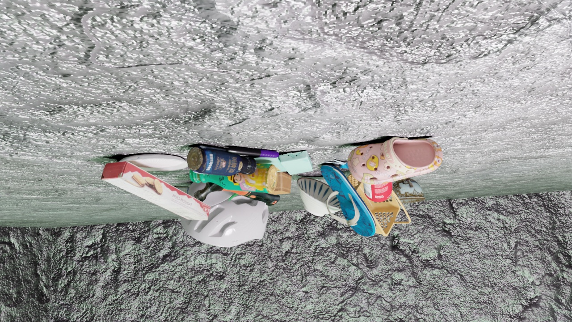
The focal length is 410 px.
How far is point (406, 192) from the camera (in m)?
1.431
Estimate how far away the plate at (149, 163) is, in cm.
91.8
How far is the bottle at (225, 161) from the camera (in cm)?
85.5
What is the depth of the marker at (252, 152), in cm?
87.1
